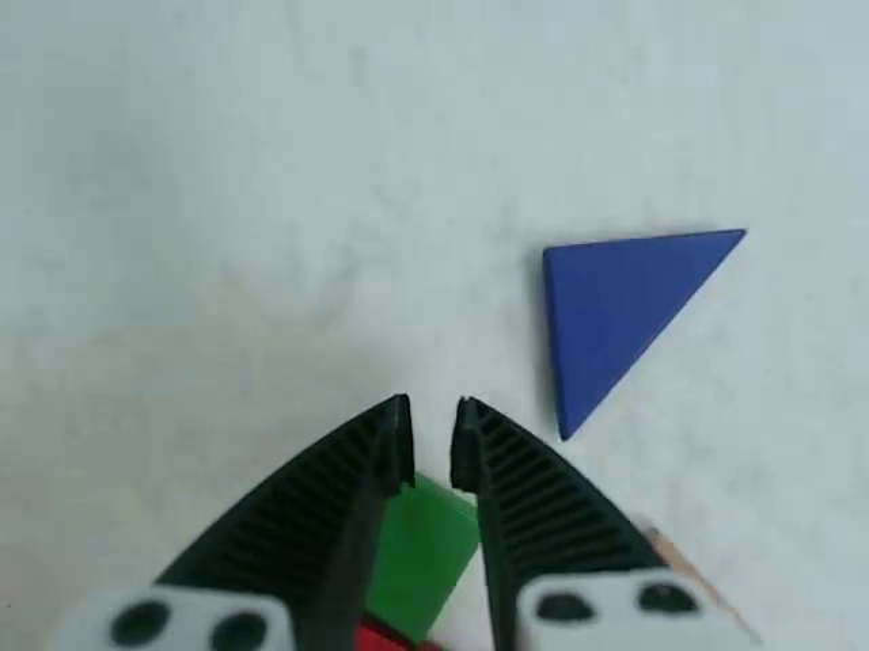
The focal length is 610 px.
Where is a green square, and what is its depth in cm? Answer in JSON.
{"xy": [428, 556], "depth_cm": 14.9}
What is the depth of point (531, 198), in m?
0.15
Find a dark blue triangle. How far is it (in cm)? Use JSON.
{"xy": [625, 312], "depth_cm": 14.8}
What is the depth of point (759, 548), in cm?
15.0
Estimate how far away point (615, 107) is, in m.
0.15
